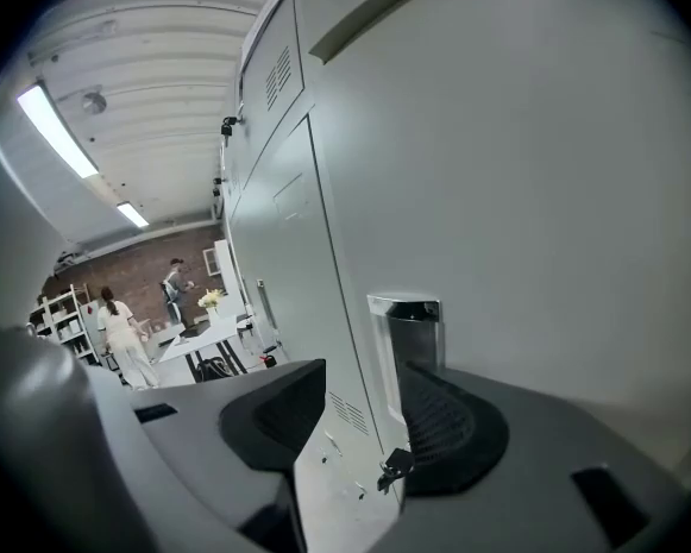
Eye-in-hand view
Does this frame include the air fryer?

no

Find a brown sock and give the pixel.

can't see any brown sock

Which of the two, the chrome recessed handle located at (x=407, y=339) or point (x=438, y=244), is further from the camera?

the chrome recessed handle located at (x=407, y=339)

